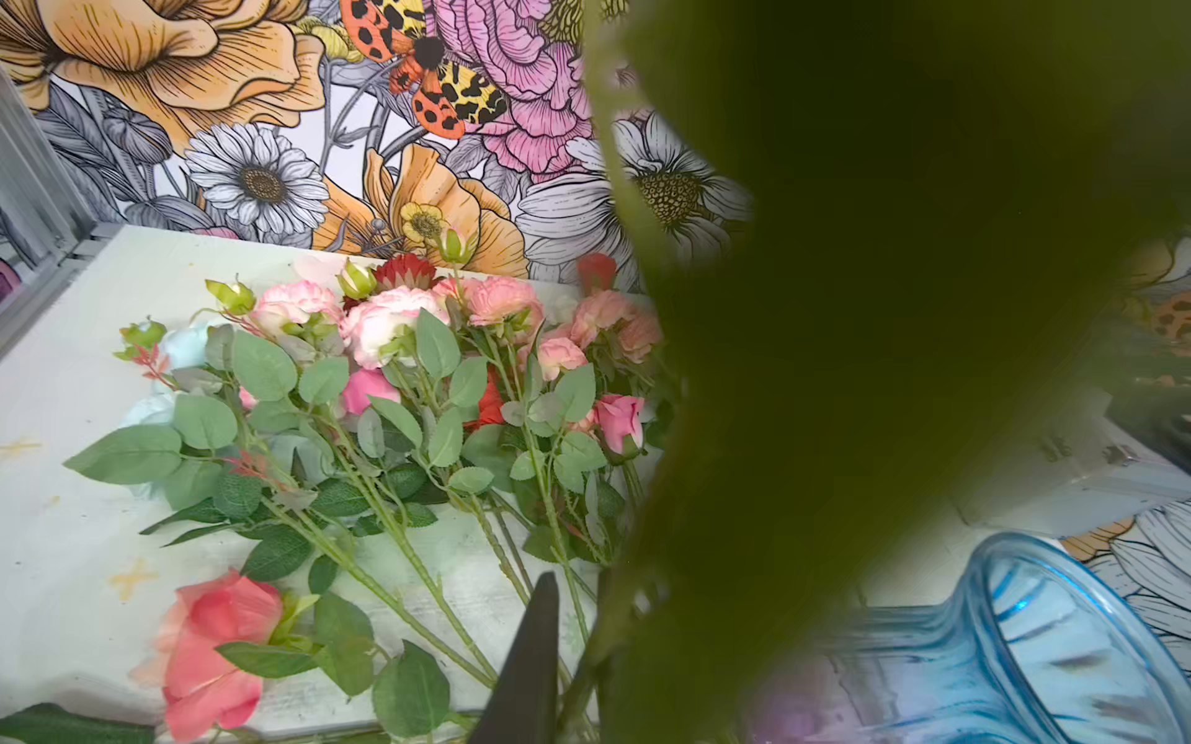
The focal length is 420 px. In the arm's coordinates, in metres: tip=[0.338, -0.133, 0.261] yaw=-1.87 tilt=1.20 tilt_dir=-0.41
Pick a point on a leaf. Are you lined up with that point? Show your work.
Leaf: at (134, 456)
Going straight down, the gripper lands at: (483, 696)
Error right in the image ~ -0.237 m
Error up in the image ~ 0.107 m
Image right, in the arm's axes = (cos(yaw), sin(yaw)) = (cos(-1.87), sin(-1.87)) = (-0.295, -0.956)
Image up, in the arm's axes = (-sin(yaw), cos(yaw)) = (0.956, -0.295)
Move = error right * image right + error up * image up = -0.237 * (-0.295, -0.956) + 0.107 * (0.956, -0.295) = (0.172, 0.195) m
Target = tip + move = (0.338, -0.133) + (0.172, 0.195) = (0.510, 0.062) m
Length of the move = sqrt(0.172**2 + 0.195**2) = 0.260 m
Lined up (within 0.02 m)? 0.260 >= 0.02, so no
